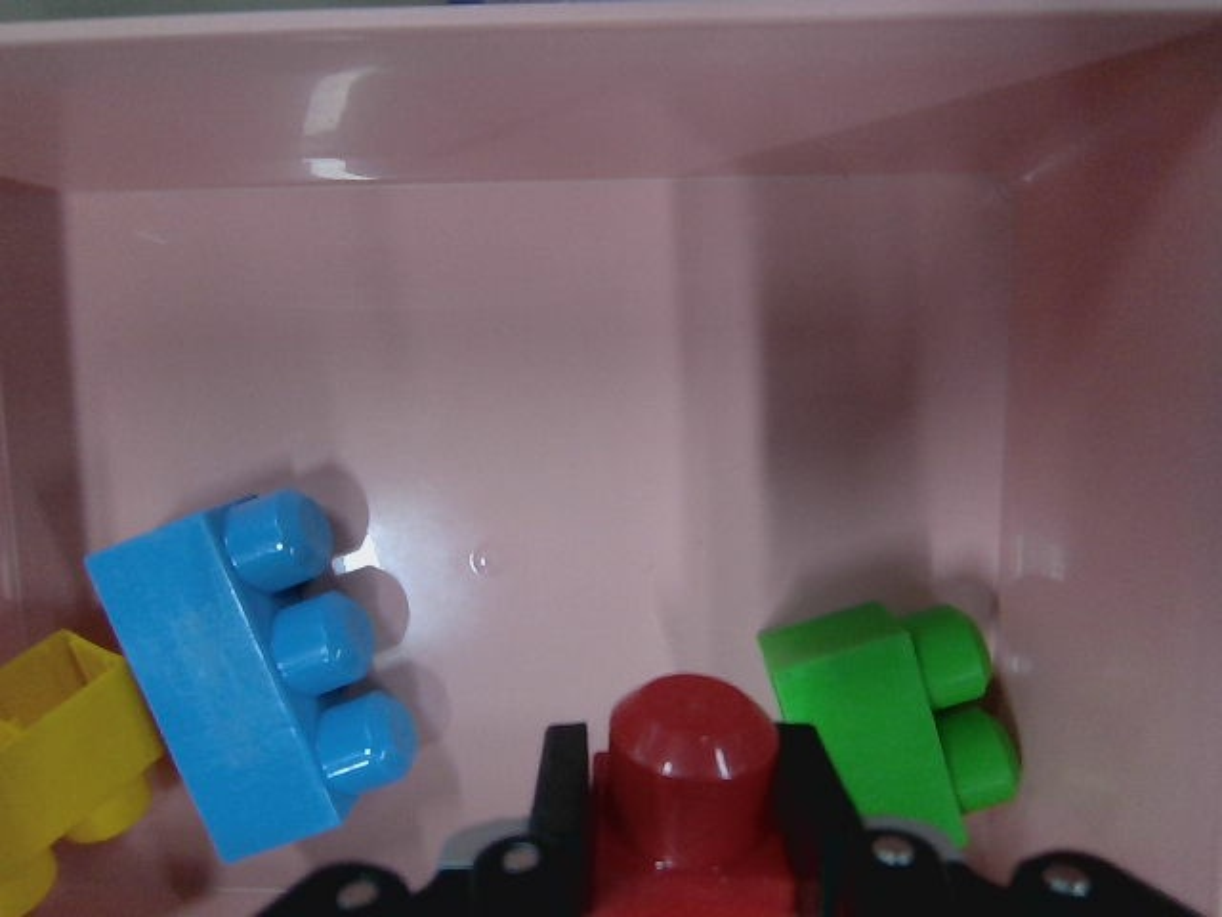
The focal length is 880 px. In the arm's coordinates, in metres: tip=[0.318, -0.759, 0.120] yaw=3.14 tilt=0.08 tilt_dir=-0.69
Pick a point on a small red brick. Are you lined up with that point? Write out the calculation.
Small red brick: at (692, 767)
Going straight down, the gripper lands at: (682, 784)
Gap right in the image ≈ 0.001 m
Gap up in the image ≈ 0.017 m
Image right, in the arm's axes = (cos(yaw), sin(yaw)) = (cos(3.14), sin(3.14)) = (-1.000, 0.002)
Image up, in the arm's axes = (-sin(yaw), cos(yaw)) = (-0.002, -1.000)
Move = gap right * image right + gap up * image up = 0.001 * (-1.000, 0.002) + 0.017 * (-0.002, -1.000) = (-0.001, -0.017) m
Target = tip + move = (0.318, -0.759) + (-0.001, -0.017) = (0.317, -0.776) m
Length of the move = sqrt((-0.001)^2 + (-0.017)^2) = 0.017 m
Lined up (within 0.02 m)? 0.017 < 0.02, so yes
